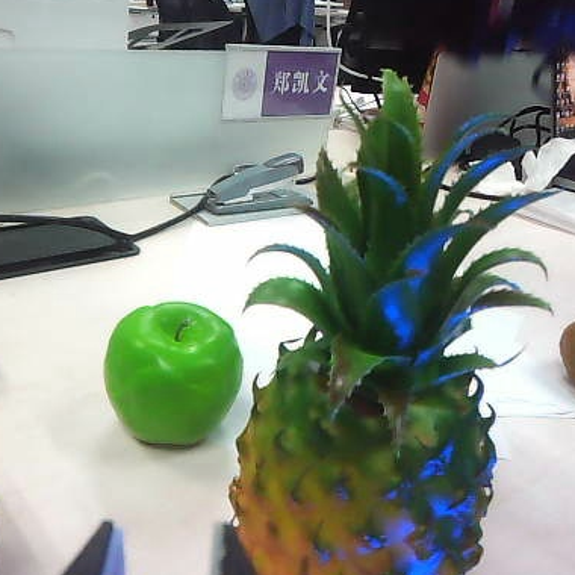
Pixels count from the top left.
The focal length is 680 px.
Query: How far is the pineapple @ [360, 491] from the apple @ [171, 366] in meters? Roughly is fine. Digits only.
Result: 0.15
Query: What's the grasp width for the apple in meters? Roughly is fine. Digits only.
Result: 0.08
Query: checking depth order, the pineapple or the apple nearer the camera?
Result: pineapple
